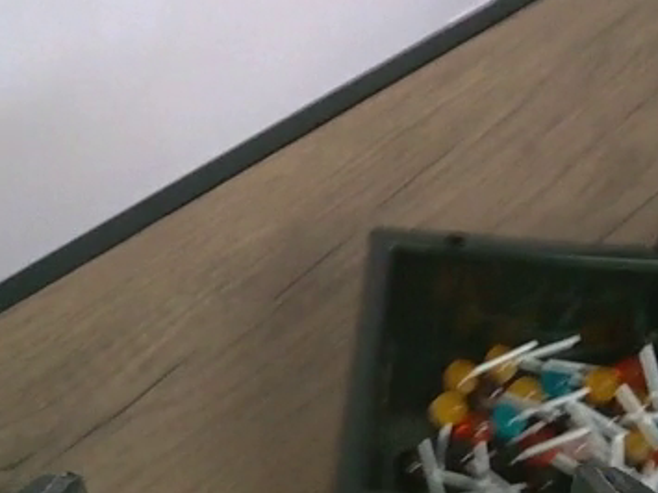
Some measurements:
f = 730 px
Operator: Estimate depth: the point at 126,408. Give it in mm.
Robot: 338
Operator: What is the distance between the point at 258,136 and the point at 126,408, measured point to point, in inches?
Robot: 8.2
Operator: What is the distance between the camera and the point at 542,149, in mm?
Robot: 433
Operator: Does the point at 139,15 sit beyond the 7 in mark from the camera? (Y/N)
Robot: Y
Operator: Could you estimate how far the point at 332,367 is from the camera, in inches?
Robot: 13.7
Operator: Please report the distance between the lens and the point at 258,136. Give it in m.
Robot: 0.476
